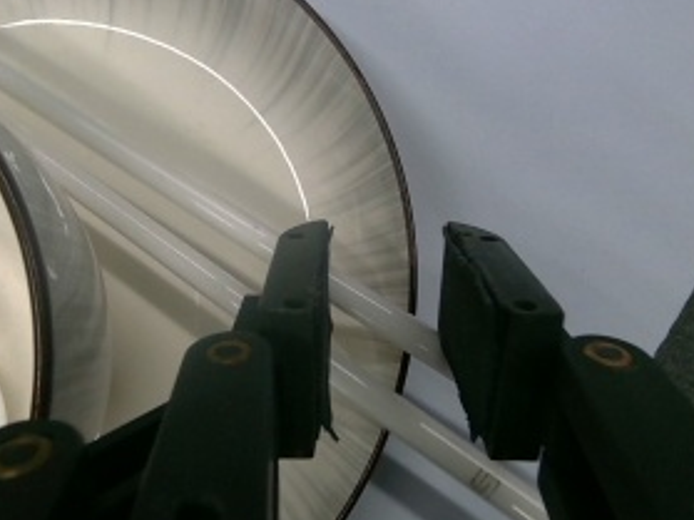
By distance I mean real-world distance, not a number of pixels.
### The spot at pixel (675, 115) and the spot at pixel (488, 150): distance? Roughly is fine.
6 centimeters.

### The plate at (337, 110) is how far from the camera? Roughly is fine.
13 centimeters.

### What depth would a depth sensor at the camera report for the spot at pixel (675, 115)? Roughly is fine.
16 centimeters.

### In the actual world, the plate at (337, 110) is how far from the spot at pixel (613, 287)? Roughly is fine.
9 centimeters.

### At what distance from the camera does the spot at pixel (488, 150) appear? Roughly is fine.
16 centimeters.

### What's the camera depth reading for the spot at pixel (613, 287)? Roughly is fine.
16 centimeters.

